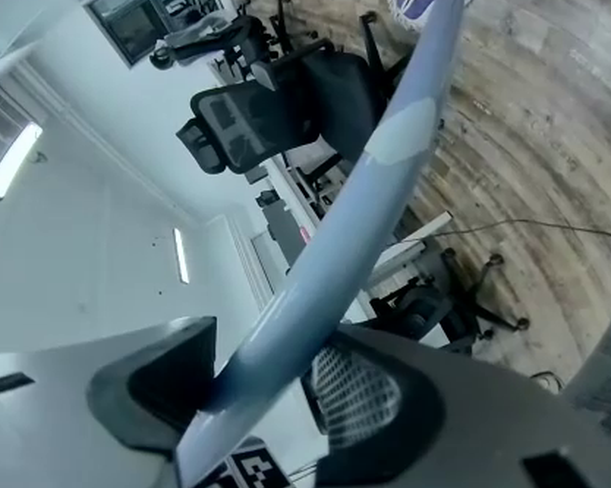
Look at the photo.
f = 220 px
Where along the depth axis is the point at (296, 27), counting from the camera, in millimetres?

About 1393 millimetres from the camera.

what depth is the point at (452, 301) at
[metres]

1.051 metres, roughly.

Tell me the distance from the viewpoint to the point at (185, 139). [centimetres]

Maybe 100.7 centimetres.

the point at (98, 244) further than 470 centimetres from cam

no

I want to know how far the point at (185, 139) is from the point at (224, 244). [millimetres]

Estimated: 4283 millimetres.

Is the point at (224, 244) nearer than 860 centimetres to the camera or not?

yes

